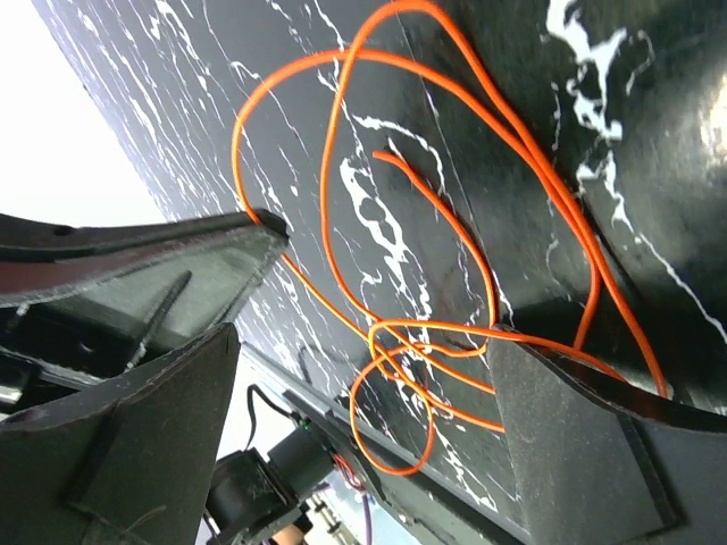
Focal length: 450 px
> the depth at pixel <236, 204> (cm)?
approx. 30.9 centimeters
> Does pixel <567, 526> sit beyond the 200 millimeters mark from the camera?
no
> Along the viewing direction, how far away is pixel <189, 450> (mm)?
approx. 107 millimeters
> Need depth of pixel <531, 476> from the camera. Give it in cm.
approx. 11.2 centimeters
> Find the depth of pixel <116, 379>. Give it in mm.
approx. 97 millimeters
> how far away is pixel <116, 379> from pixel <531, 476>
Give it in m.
approx. 0.102 meters
